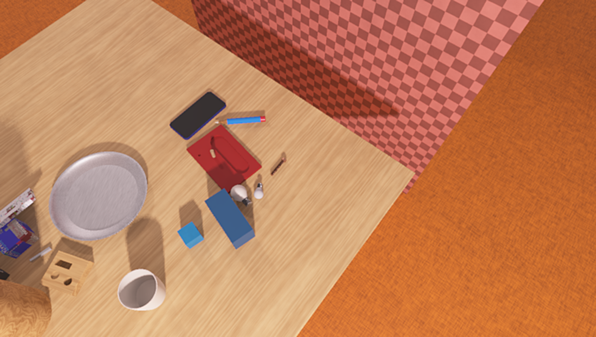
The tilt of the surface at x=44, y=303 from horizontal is 90 deg.
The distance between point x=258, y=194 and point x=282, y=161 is 11 cm.
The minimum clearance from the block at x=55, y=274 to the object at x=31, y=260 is 3 cm.
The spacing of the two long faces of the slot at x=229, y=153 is 4 cm.
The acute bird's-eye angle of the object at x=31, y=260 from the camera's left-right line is 39 deg.
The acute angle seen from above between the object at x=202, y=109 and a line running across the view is 49 deg.
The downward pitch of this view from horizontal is 65 deg.
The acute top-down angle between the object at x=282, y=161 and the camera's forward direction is 35 deg.
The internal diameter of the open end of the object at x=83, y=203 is 22 cm.
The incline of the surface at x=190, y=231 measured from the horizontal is 0 deg.
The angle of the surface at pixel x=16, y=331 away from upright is 0 deg.
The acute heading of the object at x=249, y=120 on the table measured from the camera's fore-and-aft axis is 84 deg.
